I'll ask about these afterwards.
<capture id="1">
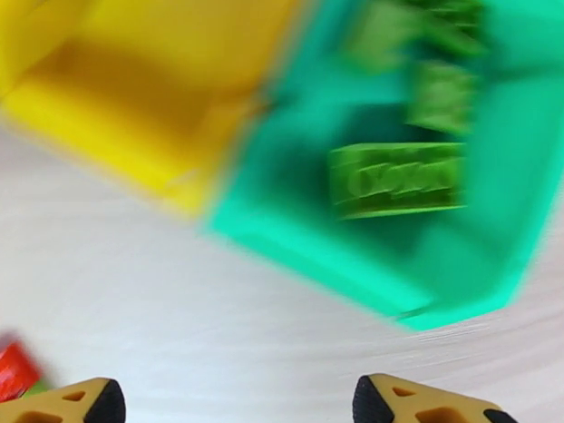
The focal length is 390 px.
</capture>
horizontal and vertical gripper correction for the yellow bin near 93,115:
0.061 meters left and 0.050 meters up
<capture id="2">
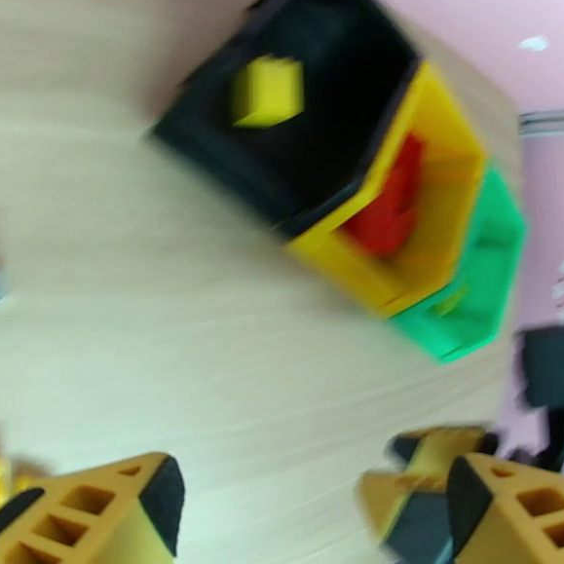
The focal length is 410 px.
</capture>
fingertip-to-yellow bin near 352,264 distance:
0.220 meters
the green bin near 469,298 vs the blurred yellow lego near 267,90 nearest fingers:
the blurred yellow lego
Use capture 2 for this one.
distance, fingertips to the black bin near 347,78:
0.321 meters
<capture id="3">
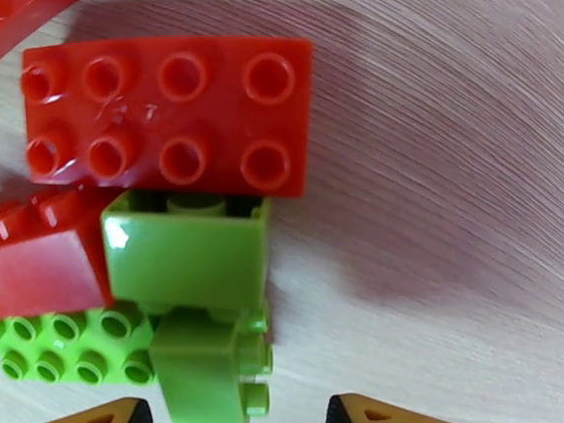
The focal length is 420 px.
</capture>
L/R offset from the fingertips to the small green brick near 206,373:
0.008 meters left
